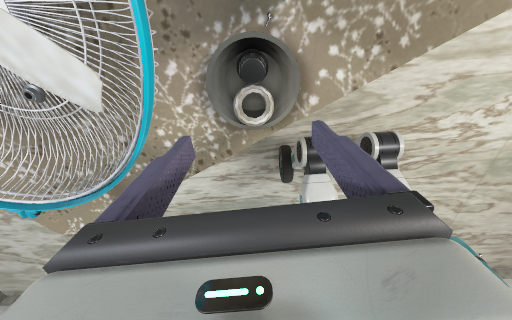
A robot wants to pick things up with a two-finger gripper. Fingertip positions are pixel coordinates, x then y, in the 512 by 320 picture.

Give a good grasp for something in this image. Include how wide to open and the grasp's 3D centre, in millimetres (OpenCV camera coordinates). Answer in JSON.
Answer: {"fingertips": [[229, 85], [277, 83]], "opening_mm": 63, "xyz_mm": [-3, -101, 275]}

